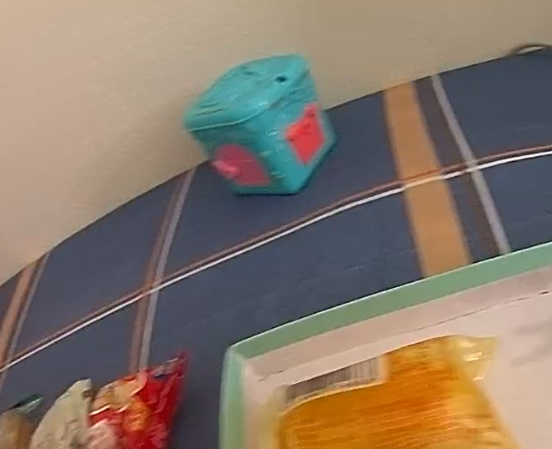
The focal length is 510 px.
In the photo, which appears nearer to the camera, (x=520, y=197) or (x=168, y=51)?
(x=520, y=197)

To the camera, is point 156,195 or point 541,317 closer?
point 541,317

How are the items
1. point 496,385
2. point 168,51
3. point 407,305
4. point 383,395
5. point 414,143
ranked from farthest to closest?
point 168,51, point 414,143, point 407,305, point 496,385, point 383,395

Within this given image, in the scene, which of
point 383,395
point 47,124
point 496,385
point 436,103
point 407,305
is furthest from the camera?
point 47,124

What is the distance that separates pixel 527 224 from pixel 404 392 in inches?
5.49

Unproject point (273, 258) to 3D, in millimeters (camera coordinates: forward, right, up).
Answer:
(333, -2, -22)

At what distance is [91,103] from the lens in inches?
18.00

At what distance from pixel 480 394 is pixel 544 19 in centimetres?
36.6

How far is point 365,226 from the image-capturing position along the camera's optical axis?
0.313m

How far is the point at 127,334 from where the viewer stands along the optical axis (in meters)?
0.356

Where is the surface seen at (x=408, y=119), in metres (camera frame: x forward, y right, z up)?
(0.386, 0.097, 0.084)

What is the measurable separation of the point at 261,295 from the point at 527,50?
31.6 cm

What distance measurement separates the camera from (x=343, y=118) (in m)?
0.434

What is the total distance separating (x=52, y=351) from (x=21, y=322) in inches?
4.09

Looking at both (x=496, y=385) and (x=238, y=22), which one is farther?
(x=238, y=22)

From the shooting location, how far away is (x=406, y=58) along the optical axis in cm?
42.8

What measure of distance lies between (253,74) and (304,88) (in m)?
0.039

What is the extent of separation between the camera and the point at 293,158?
0.369 m

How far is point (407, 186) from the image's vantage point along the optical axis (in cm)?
32.2

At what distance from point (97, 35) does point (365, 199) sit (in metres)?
0.287

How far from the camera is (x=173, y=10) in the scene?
1.344 ft

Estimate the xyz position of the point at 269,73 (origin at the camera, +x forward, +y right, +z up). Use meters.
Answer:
(0.357, -0.010, 0.107)

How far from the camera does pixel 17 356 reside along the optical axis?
434mm
